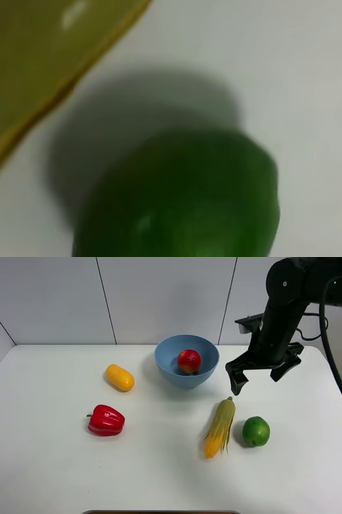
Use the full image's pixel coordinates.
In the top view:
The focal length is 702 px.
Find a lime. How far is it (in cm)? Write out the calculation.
Pixel: (177, 230)
Opposite edges: (75, 230), (276, 230)
Apparent size = 276 − 75 = 201 px
Physical size ≈ 7.0 cm
Distance = focal length × physical size / apparent size = 702 × 7.0 / 201 = 24.4 cm
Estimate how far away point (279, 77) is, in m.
0.268
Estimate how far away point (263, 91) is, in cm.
26.9
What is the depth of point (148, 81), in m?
0.265
